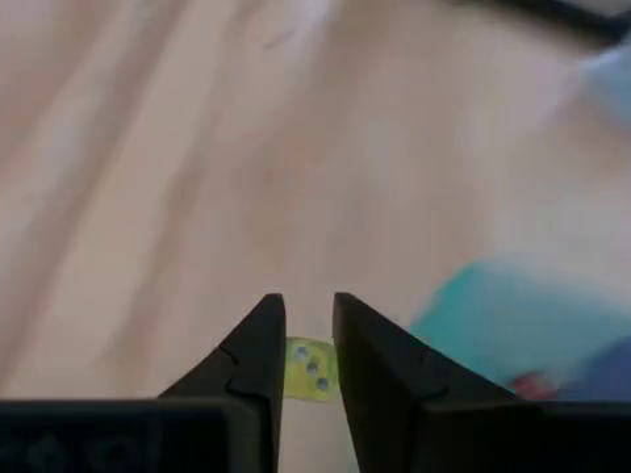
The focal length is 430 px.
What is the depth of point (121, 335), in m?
0.175
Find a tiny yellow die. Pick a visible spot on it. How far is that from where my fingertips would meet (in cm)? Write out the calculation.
Where the fingertips would meet: at (305, 309), depth ~ 10.9 cm
Tiny yellow die: at (305, 368), depth ~ 18.6 cm
Ahead = object depth - fingertip depth = 18.6 - 10.9 = 7.7 cm
Right of the fingertips ~ 0.7 cm
Down from the fingertips ~ 3.9 cm
Distance = sqrt(ahead**2 + right**2 + down**2) = sqrt(7.7**2 + 0.7**2 + 3.9**2) = 8.7 cm
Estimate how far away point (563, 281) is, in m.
0.257
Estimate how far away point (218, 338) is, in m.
0.184
